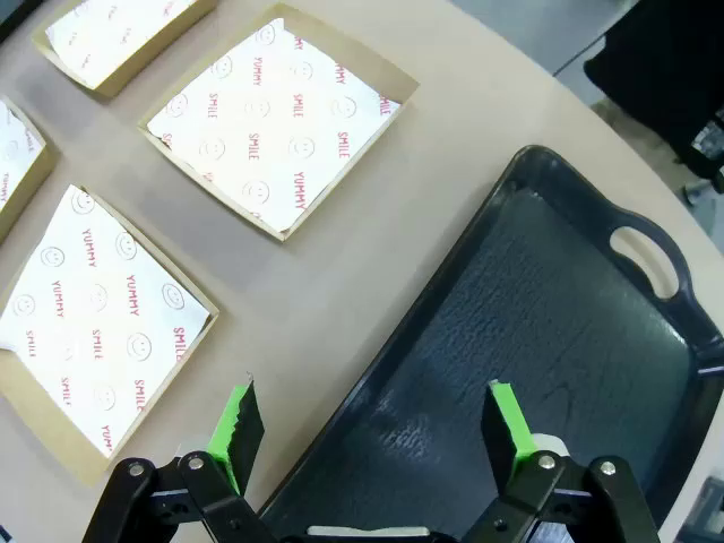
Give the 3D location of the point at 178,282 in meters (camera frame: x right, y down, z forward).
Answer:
(-0.113, 0.001, 0.235)

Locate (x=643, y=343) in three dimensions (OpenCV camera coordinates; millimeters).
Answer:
(227, 50, 277)

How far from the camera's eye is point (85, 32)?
0.261 meters

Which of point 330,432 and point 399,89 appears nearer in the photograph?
point 330,432

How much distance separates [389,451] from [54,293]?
24.6 cm

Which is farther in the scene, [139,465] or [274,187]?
[274,187]

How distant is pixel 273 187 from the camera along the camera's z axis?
26.1 cm

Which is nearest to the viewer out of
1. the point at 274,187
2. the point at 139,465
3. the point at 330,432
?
the point at 139,465

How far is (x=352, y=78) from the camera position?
0.284 m

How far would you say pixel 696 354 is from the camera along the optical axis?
0.933ft

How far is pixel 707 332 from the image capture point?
10.70 inches

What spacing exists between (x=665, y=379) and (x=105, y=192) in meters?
0.463

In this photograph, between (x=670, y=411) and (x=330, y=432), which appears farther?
(x=670, y=411)

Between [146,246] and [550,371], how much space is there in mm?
281

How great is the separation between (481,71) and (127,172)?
286mm

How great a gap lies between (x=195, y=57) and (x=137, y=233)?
0.151m

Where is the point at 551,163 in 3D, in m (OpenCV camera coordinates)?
(0.136, -0.085, 0.267)

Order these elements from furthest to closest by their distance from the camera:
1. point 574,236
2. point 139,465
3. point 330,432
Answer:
point 574,236
point 330,432
point 139,465

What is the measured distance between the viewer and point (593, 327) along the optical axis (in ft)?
0.891

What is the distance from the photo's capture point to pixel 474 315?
10.19 inches

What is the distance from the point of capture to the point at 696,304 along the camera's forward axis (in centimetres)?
26.8

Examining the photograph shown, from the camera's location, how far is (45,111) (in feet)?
0.814

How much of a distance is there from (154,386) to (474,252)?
0.739 feet
